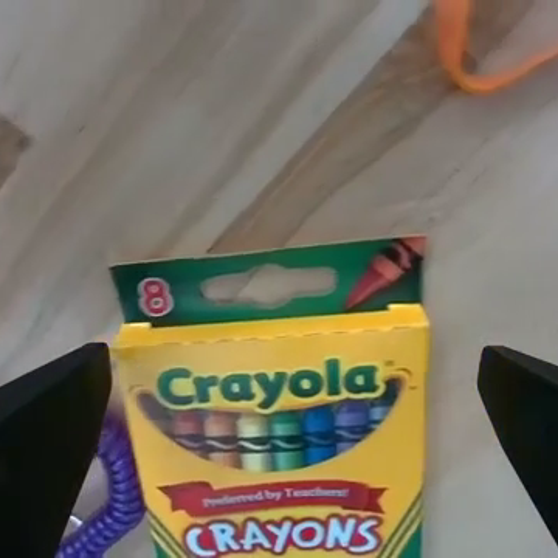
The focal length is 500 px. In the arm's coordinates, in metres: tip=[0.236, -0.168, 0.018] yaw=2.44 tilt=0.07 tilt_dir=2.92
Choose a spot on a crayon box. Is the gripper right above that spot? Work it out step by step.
Crayon box: pixel (275, 419)
Where the gripper would land: (289, 358)
Error right in the image ≈ -0.003 m
Error up in the image ≈ -0.016 m
Image right, in the arm's axes = (cos(yaw), sin(yaw)) = (cos(2.44), sin(2.44)) = (-0.764, 0.645)
Image up, in the arm's axes = (-sin(yaw), cos(yaw)) = (-0.645, -0.764)
Move = error right × image right + error up × image up = -0.003 × (-0.764, 0.645) + (-0.016) × (-0.645, -0.764) = (0.013, 0.010) m
Goal = tip + move = (0.236, -0.168) + (0.013, 0.010) = (0.249, -0.158) m
Length of the move = √(0.013² + 0.010²) = 0.016 m
Lined up (within 0.02 m)? 0.016 < 0.02, so yes
